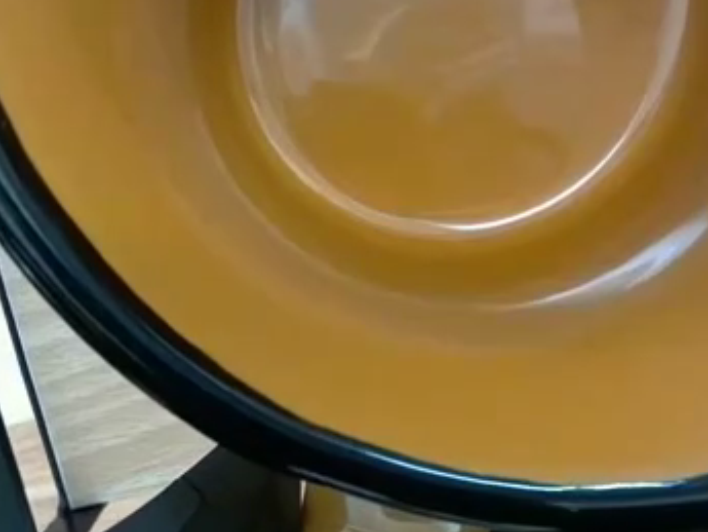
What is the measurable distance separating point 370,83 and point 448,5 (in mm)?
19

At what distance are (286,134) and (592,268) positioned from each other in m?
0.059

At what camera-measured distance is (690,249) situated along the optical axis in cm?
9.5

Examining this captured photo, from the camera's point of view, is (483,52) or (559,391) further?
(483,52)

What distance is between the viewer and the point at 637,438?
0.216 ft

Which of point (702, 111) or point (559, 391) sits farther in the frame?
point (702, 111)

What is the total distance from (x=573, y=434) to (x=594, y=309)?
0.029 metres

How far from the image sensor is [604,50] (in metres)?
0.122

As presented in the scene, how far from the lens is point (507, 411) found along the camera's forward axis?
0.234 ft

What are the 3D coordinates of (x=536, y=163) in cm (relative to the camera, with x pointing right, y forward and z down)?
(3.3, 12.4, -1.8)

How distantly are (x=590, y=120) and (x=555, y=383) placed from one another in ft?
0.211

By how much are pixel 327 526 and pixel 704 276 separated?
5.8 cm

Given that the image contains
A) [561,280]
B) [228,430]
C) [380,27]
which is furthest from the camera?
[380,27]

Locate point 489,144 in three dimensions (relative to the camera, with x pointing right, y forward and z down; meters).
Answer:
(0.025, 0.125, -0.022)

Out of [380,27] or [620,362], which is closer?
[620,362]

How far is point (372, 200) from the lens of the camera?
4.98 inches

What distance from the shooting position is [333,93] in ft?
0.409

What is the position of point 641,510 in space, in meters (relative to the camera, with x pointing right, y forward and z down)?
(0.026, 0.061, 0.022)

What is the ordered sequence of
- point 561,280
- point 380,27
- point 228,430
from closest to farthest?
point 228,430
point 561,280
point 380,27

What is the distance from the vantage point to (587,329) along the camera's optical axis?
87mm

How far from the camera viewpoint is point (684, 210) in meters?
0.101

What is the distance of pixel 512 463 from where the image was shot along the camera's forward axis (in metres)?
0.062
